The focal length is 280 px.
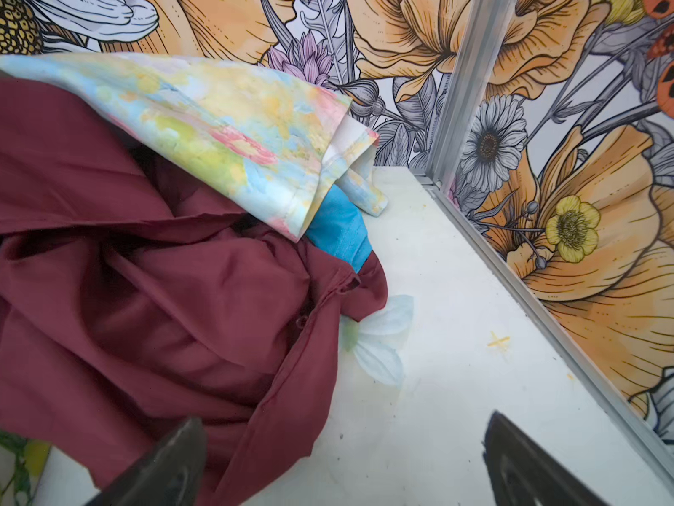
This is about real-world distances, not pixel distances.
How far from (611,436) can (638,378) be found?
105 millimetres

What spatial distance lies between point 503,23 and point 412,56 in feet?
0.375

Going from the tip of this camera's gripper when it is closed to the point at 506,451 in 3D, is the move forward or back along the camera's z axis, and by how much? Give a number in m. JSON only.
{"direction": "back", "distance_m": 0.019}

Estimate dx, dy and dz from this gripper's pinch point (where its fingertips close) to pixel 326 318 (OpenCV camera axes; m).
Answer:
(-0.007, -0.022, 0.059)

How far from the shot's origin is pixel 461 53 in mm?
409

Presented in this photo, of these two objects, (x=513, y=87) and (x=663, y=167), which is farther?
(x=513, y=87)

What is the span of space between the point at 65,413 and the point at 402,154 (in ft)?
1.612

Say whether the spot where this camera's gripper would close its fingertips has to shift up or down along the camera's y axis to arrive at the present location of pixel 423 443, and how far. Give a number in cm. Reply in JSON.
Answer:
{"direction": "down", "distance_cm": 5.5}

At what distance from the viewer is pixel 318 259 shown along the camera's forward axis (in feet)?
0.617

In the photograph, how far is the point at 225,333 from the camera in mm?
134

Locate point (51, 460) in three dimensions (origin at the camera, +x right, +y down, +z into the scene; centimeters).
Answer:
(-15.0, 10.2, 14.7)

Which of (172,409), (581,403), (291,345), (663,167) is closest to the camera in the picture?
(172,409)

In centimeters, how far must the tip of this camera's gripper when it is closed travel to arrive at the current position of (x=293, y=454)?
5.8

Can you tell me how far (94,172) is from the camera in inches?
6.38

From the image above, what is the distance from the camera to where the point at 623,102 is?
0.821 ft

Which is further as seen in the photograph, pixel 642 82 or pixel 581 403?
pixel 642 82

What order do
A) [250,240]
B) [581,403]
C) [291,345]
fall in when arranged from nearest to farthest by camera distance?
1. [291,345]
2. [250,240]
3. [581,403]

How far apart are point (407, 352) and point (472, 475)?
3.12 inches

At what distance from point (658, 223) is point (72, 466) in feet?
1.412

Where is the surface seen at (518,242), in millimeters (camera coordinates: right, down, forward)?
(238, -12, 363)

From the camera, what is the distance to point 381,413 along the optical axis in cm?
17.8

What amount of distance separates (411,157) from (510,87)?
6.55 inches

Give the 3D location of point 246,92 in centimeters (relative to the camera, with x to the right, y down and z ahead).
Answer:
(-7.4, -12.2, 24.1)

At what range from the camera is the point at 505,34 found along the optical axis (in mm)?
373

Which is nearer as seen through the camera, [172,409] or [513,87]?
[172,409]

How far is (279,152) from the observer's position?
22.6 centimetres

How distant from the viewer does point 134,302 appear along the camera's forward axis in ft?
0.417
